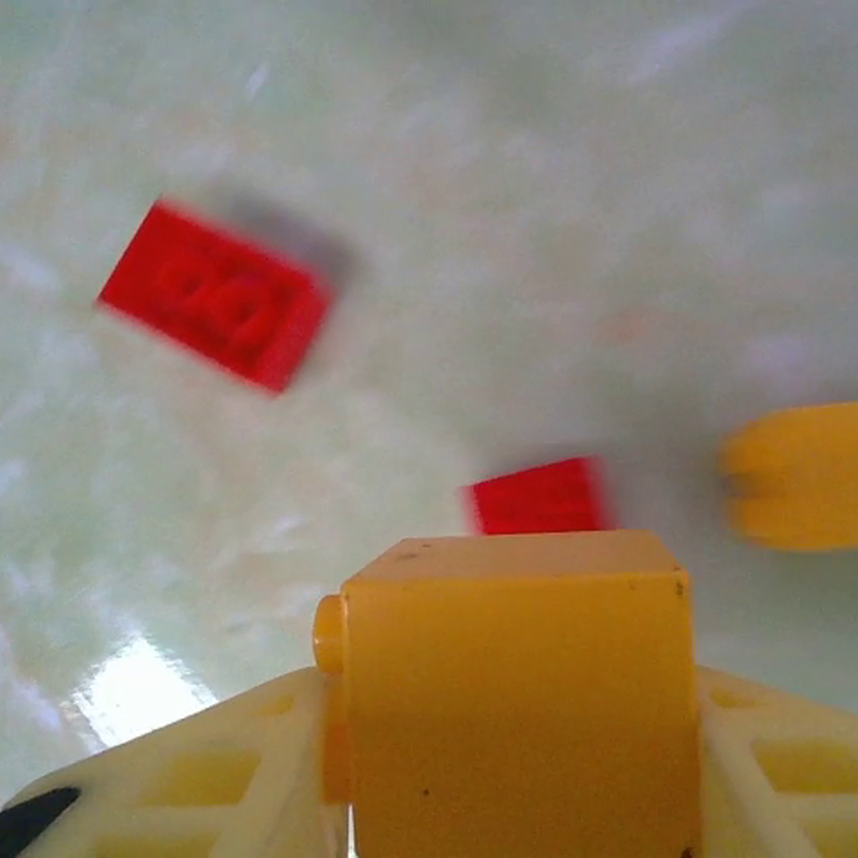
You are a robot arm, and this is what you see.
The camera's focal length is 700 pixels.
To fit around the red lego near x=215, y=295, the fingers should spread 3.2 cm.
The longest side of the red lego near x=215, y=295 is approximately 5.1 cm.
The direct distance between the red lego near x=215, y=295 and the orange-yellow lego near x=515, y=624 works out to 13.8 cm.
